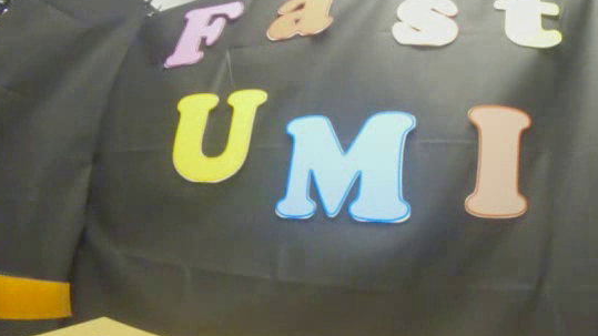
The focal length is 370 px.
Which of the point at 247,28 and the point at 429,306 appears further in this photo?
the point at 247,28

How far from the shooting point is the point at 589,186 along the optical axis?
66.3cm

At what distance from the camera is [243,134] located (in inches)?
43.27

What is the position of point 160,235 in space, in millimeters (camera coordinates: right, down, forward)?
(-476, 218, 1148)

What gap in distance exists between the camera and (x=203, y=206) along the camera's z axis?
1095 mm

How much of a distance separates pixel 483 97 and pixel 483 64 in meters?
0.117

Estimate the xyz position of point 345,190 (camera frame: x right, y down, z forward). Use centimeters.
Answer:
(11.7, 6.2, 90.6)

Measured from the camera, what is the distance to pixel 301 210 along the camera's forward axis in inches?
37.29

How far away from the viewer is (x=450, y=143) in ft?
2.742

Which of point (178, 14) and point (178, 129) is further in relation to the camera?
point (178, 14)

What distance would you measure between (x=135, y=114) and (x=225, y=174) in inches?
23.34

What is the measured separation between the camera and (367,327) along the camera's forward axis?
804 millimetres

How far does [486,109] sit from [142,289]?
4.055ft

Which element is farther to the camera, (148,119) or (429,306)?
(148,119)

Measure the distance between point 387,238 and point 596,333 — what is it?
0.588m

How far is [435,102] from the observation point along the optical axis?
884 mm

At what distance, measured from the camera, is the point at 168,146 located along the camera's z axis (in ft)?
4.015

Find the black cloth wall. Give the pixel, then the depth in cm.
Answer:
[385,303], 80.1 cm
